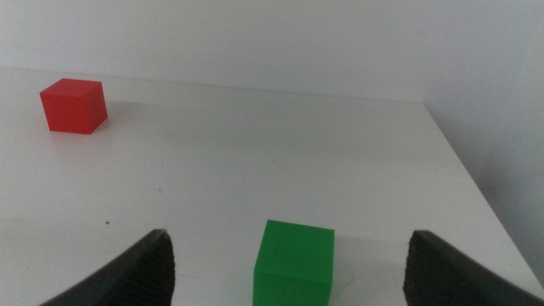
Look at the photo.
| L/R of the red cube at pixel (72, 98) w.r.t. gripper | left |
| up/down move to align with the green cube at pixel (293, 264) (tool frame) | 8 cm down |
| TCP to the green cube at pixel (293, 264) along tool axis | 11 cm |
